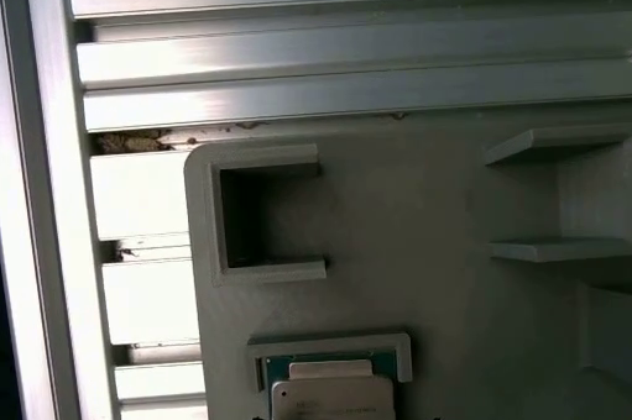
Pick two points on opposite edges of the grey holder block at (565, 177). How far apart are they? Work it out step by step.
Real span ≈ 3.7 cm
Edges: (562, 128), (570, 259)
Span in the image = √((570 - 562)² + (259 - 128)²) = 131 px
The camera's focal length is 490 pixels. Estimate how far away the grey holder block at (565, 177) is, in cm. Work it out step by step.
Distance = focal length × real span / span in the image = 490 × 3.7 / 131 = 13.8 cm
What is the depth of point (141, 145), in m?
0.181
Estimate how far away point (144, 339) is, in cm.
18.6
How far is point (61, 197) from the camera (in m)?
0.179
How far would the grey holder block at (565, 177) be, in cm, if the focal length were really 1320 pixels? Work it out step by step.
Distance = focal length × real span / span in the image = 1320 × 3.7 / 131 = 37.3 cm
